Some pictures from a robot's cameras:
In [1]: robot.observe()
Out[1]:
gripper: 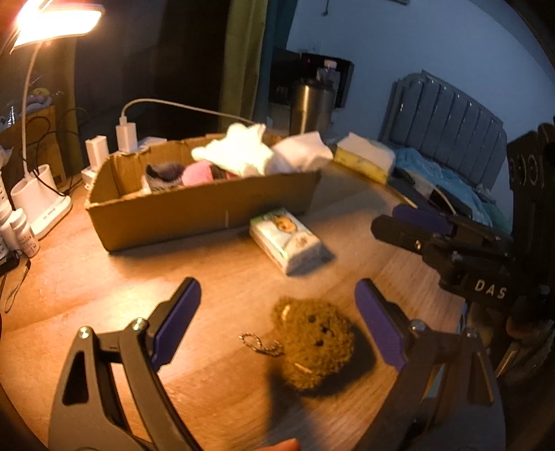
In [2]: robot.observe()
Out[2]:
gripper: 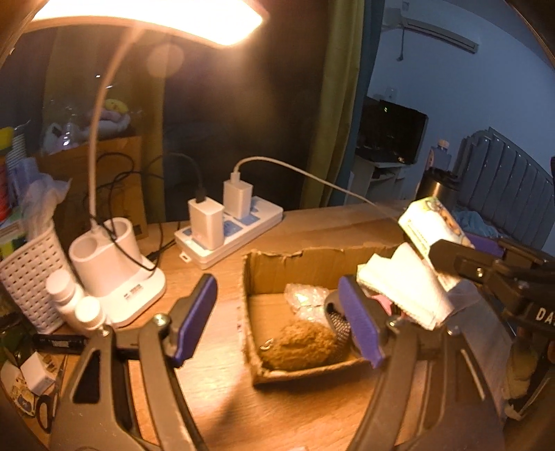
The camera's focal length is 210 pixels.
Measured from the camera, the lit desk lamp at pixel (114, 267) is 18.6 centimeters away.
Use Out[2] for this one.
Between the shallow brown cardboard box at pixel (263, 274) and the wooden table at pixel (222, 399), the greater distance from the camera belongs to the shallow brown cardboard box.
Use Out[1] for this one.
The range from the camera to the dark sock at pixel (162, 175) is 19.9 centimeters.
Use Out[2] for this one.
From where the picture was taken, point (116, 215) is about 24.6 centimeters away.
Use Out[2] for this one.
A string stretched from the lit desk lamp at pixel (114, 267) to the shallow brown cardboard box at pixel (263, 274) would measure 17.5 centimeters.
